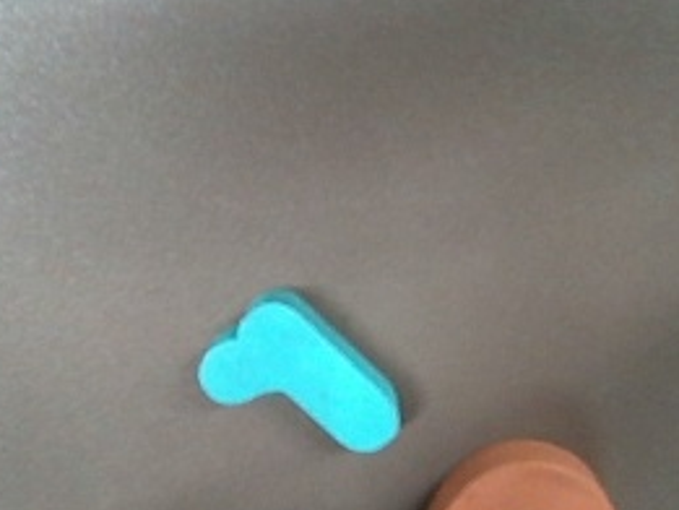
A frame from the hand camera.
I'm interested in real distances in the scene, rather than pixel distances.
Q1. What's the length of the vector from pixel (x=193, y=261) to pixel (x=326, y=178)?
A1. about 0.8 inches

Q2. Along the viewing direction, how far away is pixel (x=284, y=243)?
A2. about 5.3 inches

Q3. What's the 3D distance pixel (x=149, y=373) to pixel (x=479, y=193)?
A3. about 2.0 inches

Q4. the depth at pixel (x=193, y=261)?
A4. about 5.4 inches

